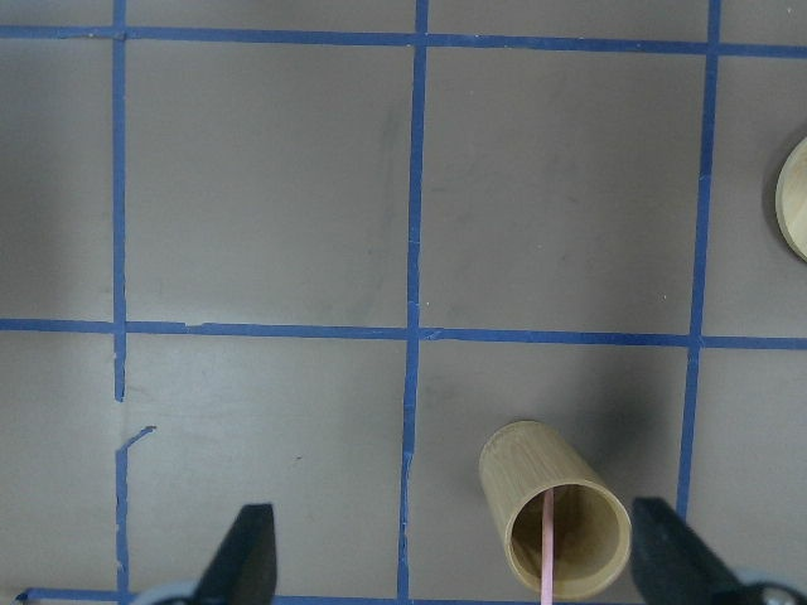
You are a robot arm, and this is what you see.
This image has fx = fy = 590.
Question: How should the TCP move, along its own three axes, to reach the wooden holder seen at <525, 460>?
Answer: right by 7.2 cm, then down by 8.4 cm, then forward by 25.2 cm

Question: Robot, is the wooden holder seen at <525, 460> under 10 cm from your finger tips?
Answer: no

